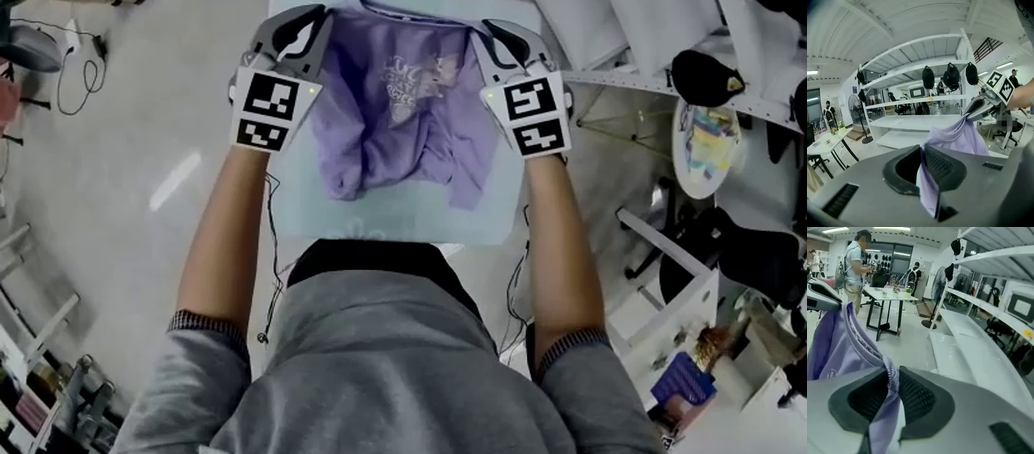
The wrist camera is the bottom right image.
Prompt: Estimate how far from the lens the table at (887, 295) is.
(a) 2.03 m
(b) 3.86 m
(c) 1.07 m
(d) 7.33 m
Response: (c) 1.07 m

Prompt: Estimate how far from the lens the spot at pixel (956, 287) is.
(a) 4.26 m
(b) 2.14 m
(c) 1.07 m
(d) 8.48 m
Response: (a) 4.26 m

Prompt: Estimate how far from the lens the spot at pixel (885, 299) is.
(a) 0.68 m
(b) 0.47 m
(c) 0.98 m
Response: (c) 0.98 m

Prompt: Estimate how far from the lens the spot at pixel (915, 366) is.
(a) 0.19 m
(b) 0.70 m
(c) 1.35 m
(d) 0.36 m
Response: (c) 1.35 m

Prompt: Estimate how far from the lens the spot at pixel (884, 249) is.
(a) 6.50 m
(b) 2.96 m
Response: (b) 2.96 m

